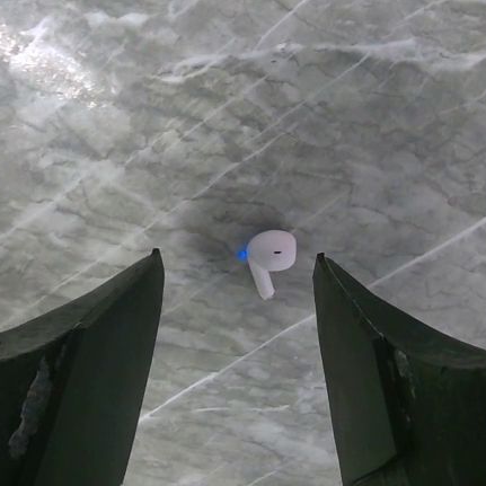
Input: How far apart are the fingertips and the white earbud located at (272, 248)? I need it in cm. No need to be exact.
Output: 2cm
